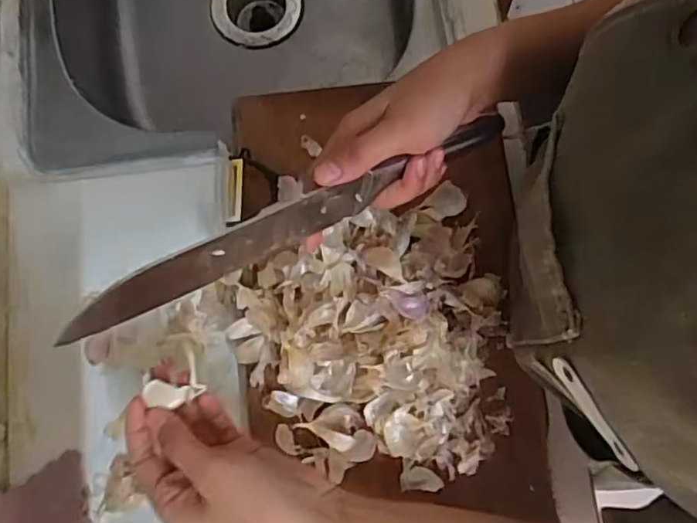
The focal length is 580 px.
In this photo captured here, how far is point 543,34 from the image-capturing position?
344mm

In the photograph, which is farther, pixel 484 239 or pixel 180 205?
pixel 180 205

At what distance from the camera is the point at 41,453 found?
481 mm

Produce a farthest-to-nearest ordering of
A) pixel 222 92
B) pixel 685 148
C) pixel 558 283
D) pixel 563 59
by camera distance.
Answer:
1. pixel 222 92
2. pixel 563 59
3. pixel 558 283
4. pixel 685 148

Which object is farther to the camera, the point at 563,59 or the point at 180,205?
the point at 180,205

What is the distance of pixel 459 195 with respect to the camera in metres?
0.459

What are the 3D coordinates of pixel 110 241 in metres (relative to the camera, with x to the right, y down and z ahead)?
(-0.200, -0.018, 0.508)

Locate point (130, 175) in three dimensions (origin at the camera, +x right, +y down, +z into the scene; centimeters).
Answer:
(-19.0, -7.6, 52.0)

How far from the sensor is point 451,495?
0.423 meters

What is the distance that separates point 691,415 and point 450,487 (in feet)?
0.790

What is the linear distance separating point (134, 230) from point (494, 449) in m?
0.344

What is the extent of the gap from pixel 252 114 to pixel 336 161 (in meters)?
0.200

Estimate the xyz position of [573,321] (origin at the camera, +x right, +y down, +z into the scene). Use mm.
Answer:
(110, 29, 275)

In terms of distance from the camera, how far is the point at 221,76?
651 mm

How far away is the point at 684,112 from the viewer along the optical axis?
0.756ft

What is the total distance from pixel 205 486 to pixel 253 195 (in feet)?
0.739

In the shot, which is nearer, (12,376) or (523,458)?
(523,458)

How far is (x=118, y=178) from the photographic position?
20.49 inches

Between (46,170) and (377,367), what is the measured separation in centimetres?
34.4

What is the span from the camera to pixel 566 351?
0.289m

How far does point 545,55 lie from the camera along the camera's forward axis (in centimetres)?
35.0

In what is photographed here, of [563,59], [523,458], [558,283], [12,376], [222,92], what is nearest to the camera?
[558,283]

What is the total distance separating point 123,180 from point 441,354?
1.032ft
